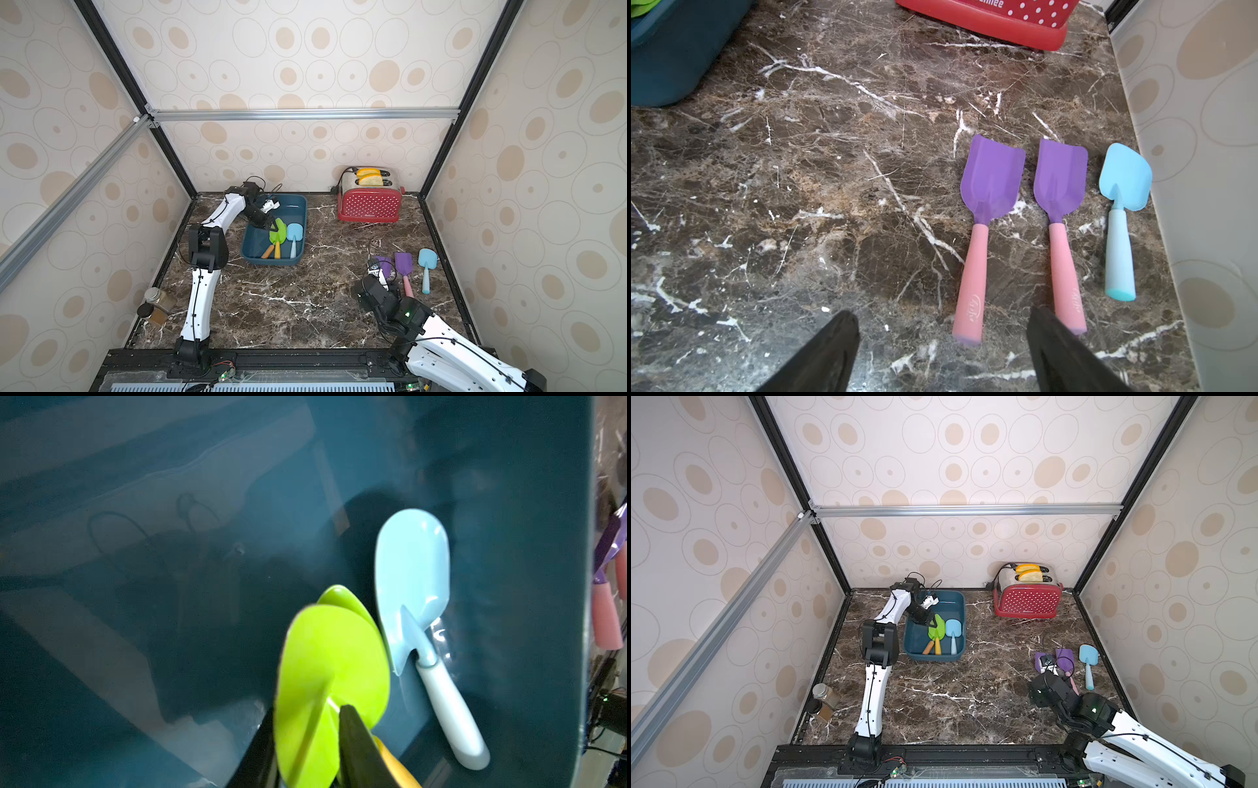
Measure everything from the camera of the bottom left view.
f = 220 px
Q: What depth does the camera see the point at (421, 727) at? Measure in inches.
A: 6.8 in.
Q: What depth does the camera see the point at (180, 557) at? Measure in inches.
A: 3.3 in.
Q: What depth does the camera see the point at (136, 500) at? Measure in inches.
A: 3.0 in.
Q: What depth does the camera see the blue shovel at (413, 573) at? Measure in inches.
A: 4.9 in.
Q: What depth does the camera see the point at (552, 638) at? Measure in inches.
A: 4.8 in.
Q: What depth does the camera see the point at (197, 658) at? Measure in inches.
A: 3.7 in.
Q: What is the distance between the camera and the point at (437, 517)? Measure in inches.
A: 5.1 in.
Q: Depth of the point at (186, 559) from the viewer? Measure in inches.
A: 3.4 in.
